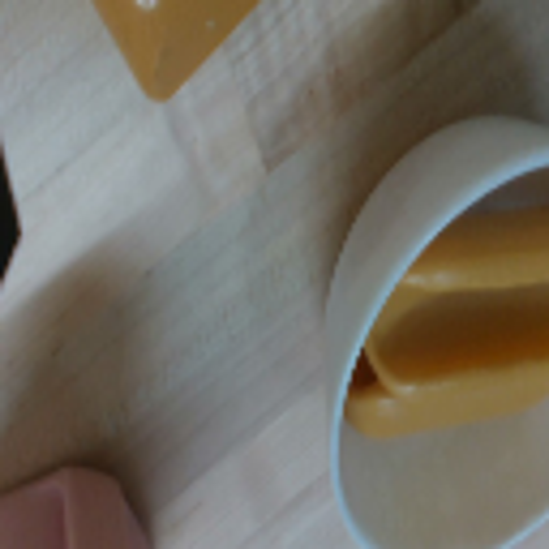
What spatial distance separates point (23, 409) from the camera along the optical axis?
0.185 m

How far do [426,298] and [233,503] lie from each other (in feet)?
0.366

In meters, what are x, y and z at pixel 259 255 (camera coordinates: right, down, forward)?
(-0.005, -0.005, 0.181)

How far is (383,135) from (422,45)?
0.076 feet

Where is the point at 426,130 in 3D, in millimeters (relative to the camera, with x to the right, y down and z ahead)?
(50, -35, 176)

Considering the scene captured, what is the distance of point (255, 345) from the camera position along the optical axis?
196 millimetres

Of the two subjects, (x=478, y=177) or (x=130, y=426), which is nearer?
(x=478, y=177)

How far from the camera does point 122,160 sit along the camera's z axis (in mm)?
158

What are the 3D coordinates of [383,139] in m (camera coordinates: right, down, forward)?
(0.035, -0.033, 0.173)

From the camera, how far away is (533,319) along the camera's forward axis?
17.5cm

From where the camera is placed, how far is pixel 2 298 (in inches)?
6.59

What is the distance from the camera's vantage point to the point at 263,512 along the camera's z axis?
0.232 m

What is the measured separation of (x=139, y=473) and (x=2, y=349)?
0.064 m

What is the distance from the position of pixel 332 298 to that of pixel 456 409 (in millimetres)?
51

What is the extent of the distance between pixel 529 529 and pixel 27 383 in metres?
0.177

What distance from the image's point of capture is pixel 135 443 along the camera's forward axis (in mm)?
202

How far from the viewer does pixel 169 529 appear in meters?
0.224

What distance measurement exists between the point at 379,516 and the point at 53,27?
0.479 feet

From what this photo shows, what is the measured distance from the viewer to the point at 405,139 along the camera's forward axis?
6.89 inches
